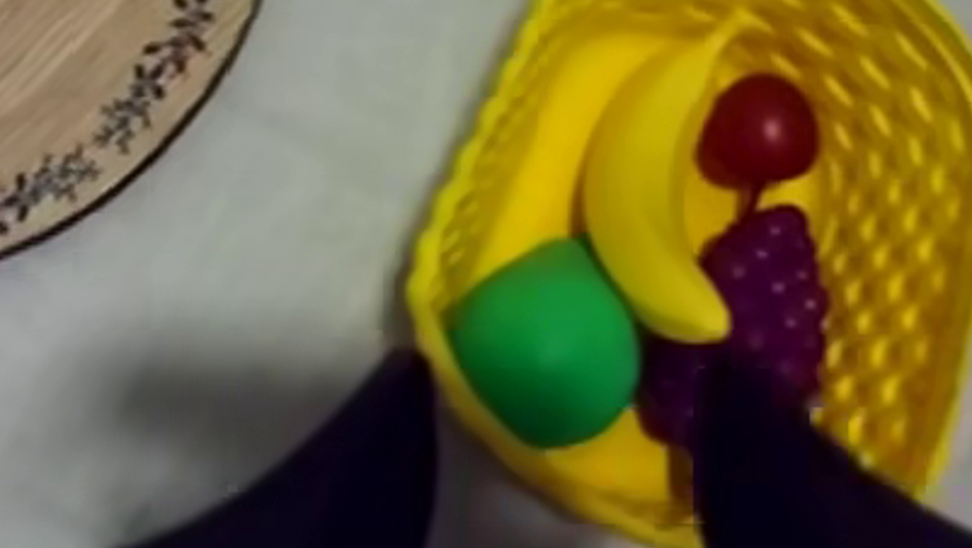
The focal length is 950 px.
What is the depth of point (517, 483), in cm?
32.8
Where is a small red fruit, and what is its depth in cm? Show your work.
Position in the image: (757, 134)
Endpoints: (701, 170), (810, 102)
Span in pixels = √((810 − 701)² + (170 − 102)²) = 128 px
Physical span ≈ 5.1 cm
Depth = focal length × physical span ÷ span in pixels = 950 × 5.1 ÷ 128 = 37.9 cm
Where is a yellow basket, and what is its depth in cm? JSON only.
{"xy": [929, 49], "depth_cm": 34.1}
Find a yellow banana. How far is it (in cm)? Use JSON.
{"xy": [641, 195], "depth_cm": 33.2}
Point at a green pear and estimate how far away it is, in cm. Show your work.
Position in the image: (541, 345)
Endpoints: (499, 267), (600, 430)
Span in pixels = √((600 − 499)² + (430 − 267)²) = 192 px
Physical span ≈ 6.2 cm
Depth = focal length × physical span ÷ span in pixels = 950 × 6.2 ÷ 192 = 30.7 cm
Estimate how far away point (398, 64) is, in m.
0.363
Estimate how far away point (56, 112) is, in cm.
30.6
